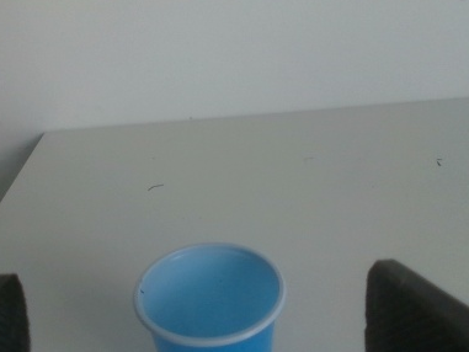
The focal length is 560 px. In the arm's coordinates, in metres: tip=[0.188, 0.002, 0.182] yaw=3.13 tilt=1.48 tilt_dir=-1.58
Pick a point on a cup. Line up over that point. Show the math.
Cup: at (209, 315)
Where the gripper would land: below the image
Gap right in the image ~ 0.004 m
Gap up in the image ~ 0.162 m
Image right, in the arm's axes = (cos(yaw), sin(yaw)) = (cos(3.13), sin(3.13)) = (-1.000, 0.012)
Image up, in the arm's axes = (-sin(yaw), cos(yaw)) = (-0.012, -1.000)
Move = gap right * image right + gap up * image up = 0.004 * (-1.000, 0.012) + 0.162 * (-0.012, -1.000) = (-0.006, -0.162) m
Goal = tip + move = (0.188, 0.002) + (-0.006, -0.162) = (0.182, -0.160) m
Length of the move = sqrt((-0.006)**2 + (-0.162)**2) = 0.162 m
Lined up before moving (within 0.02 m)? 0.162 >= 0.02, so no
